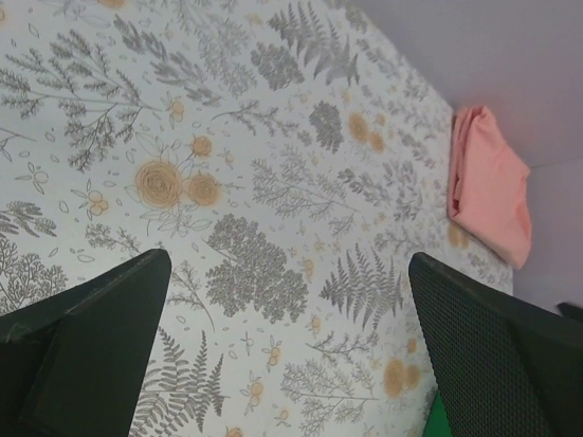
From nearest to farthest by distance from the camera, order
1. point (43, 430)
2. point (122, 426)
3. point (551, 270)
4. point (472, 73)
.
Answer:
point (43, 430) < point (122, 426) < point (472, 73) < point (551, 270)

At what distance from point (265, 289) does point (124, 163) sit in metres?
0.169

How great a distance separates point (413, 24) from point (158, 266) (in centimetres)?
60.0

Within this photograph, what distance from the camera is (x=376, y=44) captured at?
58.7 cm

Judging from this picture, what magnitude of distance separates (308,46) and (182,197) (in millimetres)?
257

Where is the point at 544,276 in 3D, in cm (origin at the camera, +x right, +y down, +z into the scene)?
(49.6, 11.4, 81.0)

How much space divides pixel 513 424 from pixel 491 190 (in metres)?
0.716

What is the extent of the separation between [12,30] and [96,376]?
28.3cm

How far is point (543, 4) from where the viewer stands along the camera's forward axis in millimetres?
534

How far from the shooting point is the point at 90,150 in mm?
301

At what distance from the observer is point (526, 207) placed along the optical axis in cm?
81.8

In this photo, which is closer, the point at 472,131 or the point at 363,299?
the point at 363,299

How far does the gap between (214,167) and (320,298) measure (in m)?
0.178

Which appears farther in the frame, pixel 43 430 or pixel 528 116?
pixel 528 116

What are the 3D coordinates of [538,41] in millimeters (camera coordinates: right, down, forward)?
(356, -255, 589)

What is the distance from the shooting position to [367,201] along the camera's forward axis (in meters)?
0.521

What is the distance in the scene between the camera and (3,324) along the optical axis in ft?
0.266

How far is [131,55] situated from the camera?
0.333 metres

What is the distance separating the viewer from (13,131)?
269 millimetres

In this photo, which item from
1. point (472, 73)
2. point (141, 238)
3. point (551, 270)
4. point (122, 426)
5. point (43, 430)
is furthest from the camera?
point (551, 270)

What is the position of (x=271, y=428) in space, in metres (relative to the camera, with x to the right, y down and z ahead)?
(-0.018, 0.190, 0.377)

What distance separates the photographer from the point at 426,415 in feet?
1.792

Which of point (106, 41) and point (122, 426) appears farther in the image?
point (106, 41)
